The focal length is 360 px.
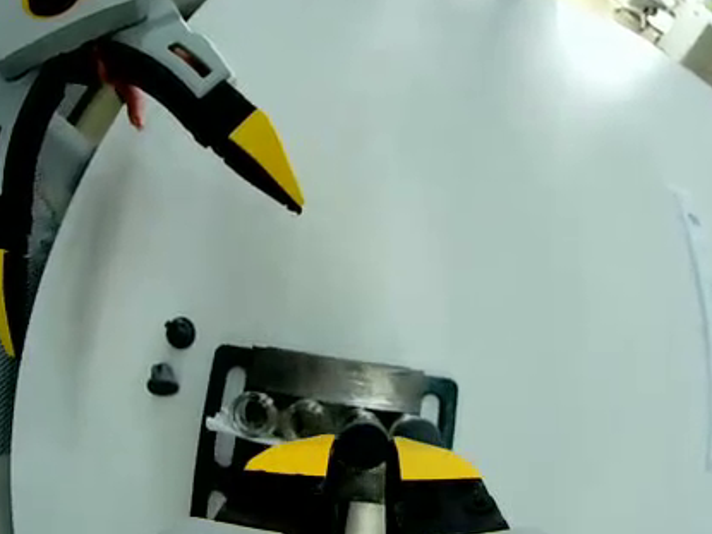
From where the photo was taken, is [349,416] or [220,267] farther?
[220,267]

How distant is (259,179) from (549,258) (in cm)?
20.5

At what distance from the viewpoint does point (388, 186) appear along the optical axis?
249mm

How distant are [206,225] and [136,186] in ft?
0.246

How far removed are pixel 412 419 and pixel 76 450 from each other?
8.34 inches

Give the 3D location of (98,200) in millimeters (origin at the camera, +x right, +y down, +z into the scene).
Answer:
(-199, -52, 227)

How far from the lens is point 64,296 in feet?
0.647

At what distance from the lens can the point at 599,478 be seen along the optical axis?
180 mm

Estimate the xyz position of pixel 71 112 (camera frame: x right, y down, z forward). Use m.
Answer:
(-1.247, -0.679, 1.124)

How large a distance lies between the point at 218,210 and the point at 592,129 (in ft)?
1.200

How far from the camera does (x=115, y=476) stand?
0.159 m

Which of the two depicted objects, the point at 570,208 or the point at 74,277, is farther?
the point at 570,208

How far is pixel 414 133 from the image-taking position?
10.67 inches

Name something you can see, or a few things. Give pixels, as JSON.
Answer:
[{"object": "dark grey rubber stopper", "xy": [359, 436]}]

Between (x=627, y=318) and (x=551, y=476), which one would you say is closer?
(x=551, y=476)

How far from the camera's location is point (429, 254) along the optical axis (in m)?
0.231

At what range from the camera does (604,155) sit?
0.292 m

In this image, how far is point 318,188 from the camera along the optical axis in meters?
0.244
